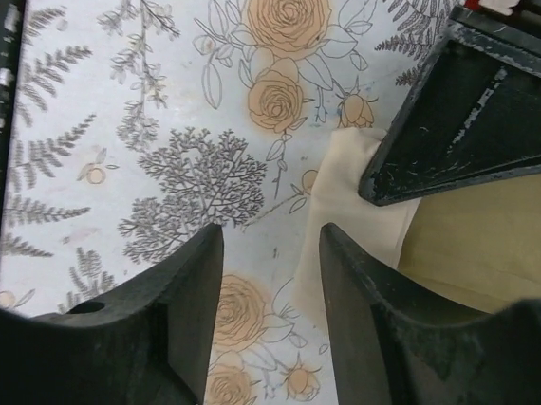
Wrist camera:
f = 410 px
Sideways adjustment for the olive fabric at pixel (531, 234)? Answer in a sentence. For the fingers to line up with the olive fabric at pixel (531, 234), the hand should shift 5.2 inches to the right.
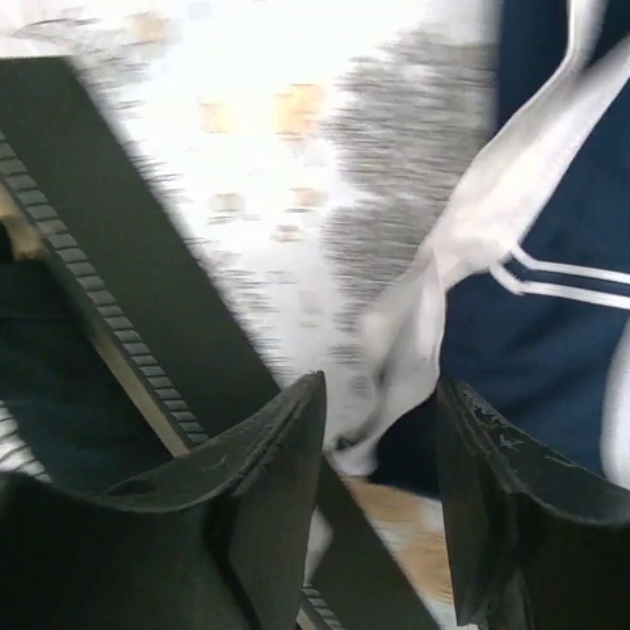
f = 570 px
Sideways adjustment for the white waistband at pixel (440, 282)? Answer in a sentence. For the fingers to line up with the white waistband at pixel (440, 282), the hand should shift 0.7 inches to the right.
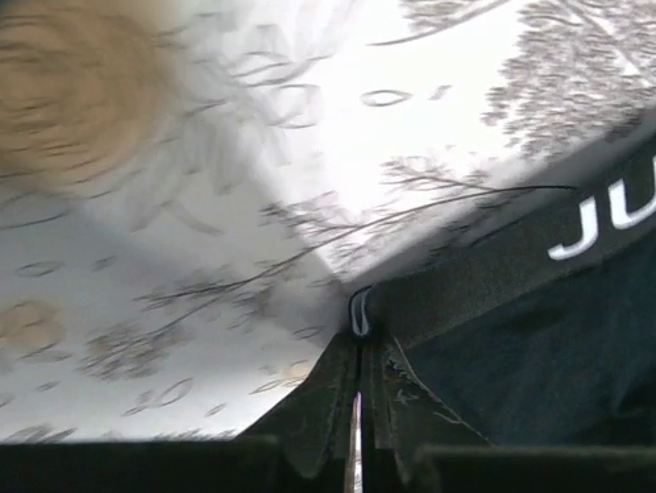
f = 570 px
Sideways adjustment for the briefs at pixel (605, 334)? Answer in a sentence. For the fingers to line up with the briefs at pixel (605, 334), the hand should shift 3.0 inches to the right.
